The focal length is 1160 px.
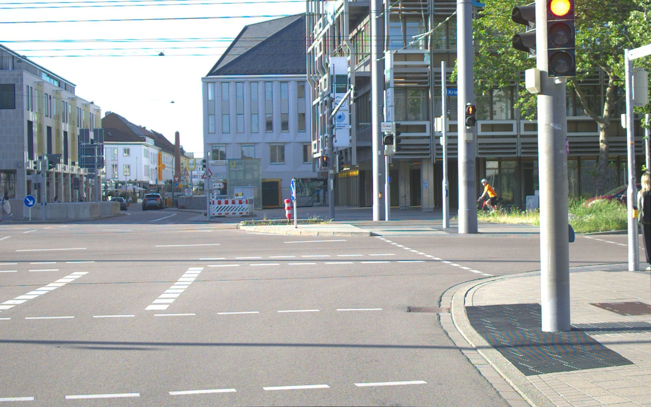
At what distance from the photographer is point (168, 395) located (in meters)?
8.33

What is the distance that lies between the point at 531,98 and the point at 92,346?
64.8 metres

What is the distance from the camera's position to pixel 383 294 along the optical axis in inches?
603

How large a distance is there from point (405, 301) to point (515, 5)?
146ft

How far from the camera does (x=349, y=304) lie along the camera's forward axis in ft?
46.4

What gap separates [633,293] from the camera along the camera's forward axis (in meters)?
14.9

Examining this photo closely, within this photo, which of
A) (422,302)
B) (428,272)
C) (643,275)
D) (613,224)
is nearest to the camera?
(422,302)

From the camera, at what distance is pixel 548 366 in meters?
9.44

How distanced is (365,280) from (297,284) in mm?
1179

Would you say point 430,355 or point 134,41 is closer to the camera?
point 430,355

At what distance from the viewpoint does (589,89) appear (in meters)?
61.7

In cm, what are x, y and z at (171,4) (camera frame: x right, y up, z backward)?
(-446, 565, -3402)

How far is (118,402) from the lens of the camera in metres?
8.06

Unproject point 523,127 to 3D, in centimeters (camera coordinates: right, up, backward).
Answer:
(1149, 410, -6675)

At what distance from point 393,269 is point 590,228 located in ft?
38.5

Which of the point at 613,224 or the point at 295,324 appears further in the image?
the point at 613,224

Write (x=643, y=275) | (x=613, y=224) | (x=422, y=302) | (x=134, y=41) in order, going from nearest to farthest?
1. (x=422, y=302)
2. (x=643, y=275)
3. (x=613, y=224)
4. (x=134, y=41)

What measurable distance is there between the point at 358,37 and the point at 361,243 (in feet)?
137

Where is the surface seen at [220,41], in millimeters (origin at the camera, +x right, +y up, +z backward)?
(-2997, 4587, -33918)

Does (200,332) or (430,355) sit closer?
(430,355)

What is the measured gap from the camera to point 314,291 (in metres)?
15.8

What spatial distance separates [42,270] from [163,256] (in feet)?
11.7

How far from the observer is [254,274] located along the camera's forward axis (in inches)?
745
